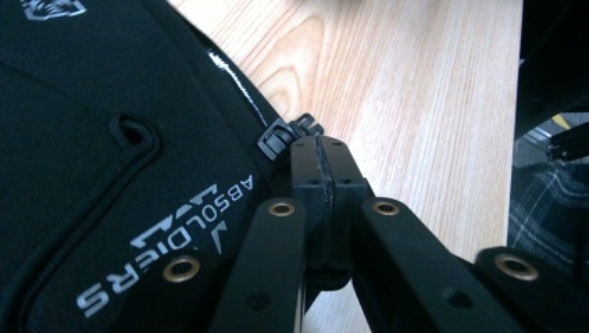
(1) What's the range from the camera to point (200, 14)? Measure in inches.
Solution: 5.2in.
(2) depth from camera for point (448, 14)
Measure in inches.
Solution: 7.2in.
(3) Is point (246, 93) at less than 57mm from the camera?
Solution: No.
